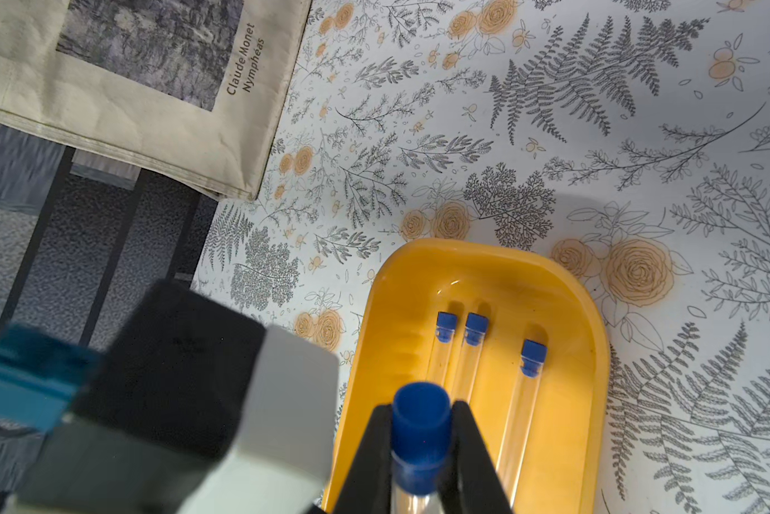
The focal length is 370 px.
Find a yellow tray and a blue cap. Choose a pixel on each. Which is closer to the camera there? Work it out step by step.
Yellow tray: pixel (453, 276), depth ≈ 29.9 cm
Blue cap: pixel (419, 404), depth ≈ 8.5 cm
Comparison: 8.5 < 29.9
Closer to the camera: blue cap
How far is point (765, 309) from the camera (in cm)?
19.6
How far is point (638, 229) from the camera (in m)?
0.242
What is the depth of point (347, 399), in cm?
26.3
